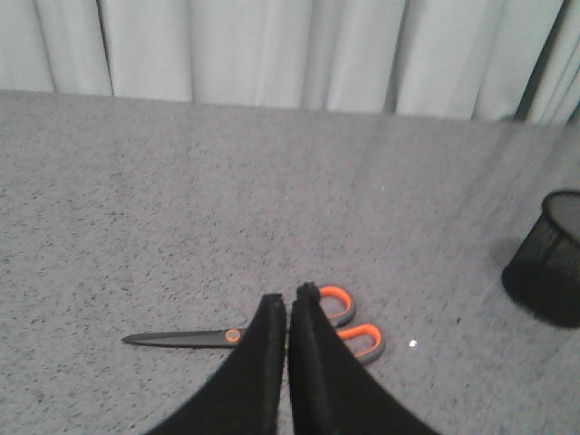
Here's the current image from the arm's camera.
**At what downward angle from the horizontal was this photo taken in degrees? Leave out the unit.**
41

